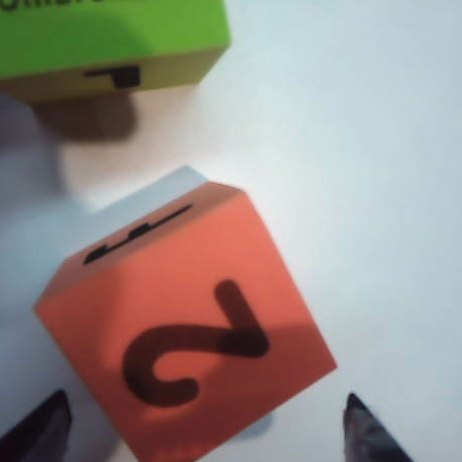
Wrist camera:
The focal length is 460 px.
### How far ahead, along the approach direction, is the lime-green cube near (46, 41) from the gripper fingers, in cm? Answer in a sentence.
The lime-green cube near (46, 41) lies ahead of the gripper tips, along the gripper axis, by 3.0 centimeters.

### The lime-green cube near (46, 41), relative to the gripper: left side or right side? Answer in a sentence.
Horizontally, the lime-green cube near (46, 41) is offset from the gripper to the left.

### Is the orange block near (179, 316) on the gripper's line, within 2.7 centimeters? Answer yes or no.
yes

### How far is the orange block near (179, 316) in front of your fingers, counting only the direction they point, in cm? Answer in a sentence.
The remaining forward travel before the fingers are even with the orange block near (179, 316) is 1.3 centimeters.

